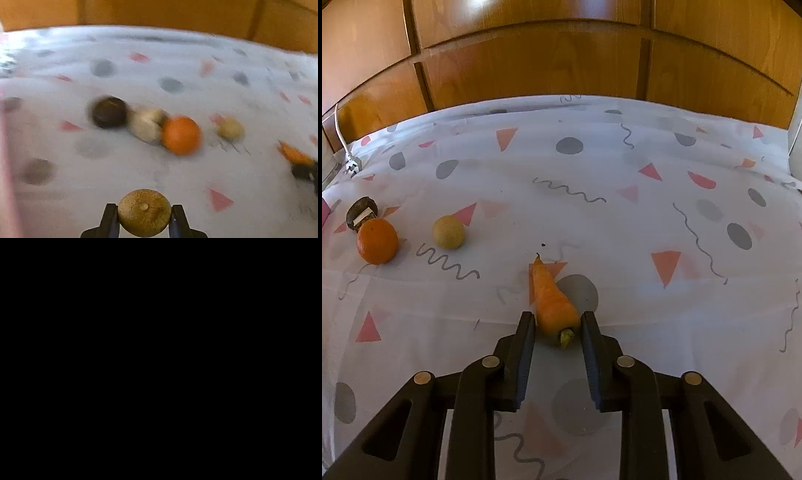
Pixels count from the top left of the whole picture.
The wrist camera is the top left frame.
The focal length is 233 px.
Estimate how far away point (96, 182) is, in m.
0.194
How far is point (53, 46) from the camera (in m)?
0.372
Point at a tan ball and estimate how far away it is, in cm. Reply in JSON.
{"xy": [230, 129], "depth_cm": 25.1}
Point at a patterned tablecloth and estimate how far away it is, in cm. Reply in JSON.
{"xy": [239, 74], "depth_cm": 35.6}
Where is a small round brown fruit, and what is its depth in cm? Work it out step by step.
Location: (143, 214)
Edges: (118, 213), (171, 213)
Size in the image = 171 - 118 = 53 px
Physical size ≈ 2.6 cm
Distance = focal length × physical size / size in the image = 233 × 2.6 / 53 = 11.4 cm
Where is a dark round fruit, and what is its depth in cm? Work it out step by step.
Location: (109, 112)
Edges: (88, 113), (128, 113)
Size in the image = 128 - 88 = 40 px
Physical size ≈ 4.1 cm
Distance = focal length × physical size / size in the image = 233 × 4.1 / 40 = 23.9 cm
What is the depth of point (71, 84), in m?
0.286
